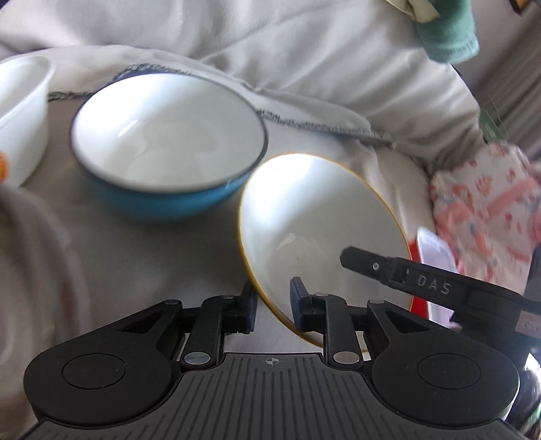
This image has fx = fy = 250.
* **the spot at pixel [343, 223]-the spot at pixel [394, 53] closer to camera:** spot at pixel [343, 223]
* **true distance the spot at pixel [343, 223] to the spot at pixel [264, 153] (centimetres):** 7.8
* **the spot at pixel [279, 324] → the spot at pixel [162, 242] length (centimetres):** 11.3
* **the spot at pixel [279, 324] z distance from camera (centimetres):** 19.4
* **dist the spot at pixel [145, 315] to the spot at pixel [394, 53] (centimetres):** 53.4
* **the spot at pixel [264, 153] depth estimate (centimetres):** 18.1
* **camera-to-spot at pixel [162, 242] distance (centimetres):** 18.3
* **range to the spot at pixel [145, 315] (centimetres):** 7.9
